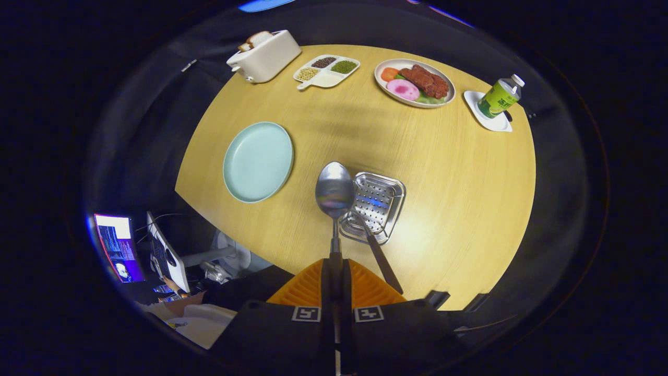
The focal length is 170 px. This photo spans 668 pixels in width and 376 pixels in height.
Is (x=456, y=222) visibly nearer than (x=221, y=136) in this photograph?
Yes

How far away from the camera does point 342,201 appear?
6.23 inches

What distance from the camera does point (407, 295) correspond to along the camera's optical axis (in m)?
0.29

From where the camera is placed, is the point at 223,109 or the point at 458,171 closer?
the point at 458,171

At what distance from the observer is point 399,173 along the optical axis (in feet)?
1.00

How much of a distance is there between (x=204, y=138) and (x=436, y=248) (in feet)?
2.46

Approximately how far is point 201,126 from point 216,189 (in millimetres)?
343

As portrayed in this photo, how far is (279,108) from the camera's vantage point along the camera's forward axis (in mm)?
374

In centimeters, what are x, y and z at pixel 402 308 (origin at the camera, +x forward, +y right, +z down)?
(6.1, 3.1, 6.2)

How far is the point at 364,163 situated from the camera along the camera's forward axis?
1.051ft

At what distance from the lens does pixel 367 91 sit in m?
0.34

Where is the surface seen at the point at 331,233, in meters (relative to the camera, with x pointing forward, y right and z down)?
(0.328, -0.015, 0.087)

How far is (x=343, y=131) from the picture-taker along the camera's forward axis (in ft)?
1.10

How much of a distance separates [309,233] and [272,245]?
0.10 m

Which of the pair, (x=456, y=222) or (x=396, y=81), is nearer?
(x=456, y=222)

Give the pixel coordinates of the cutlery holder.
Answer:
(383, 201)

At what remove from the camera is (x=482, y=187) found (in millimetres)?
265

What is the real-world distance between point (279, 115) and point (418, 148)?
337 mm
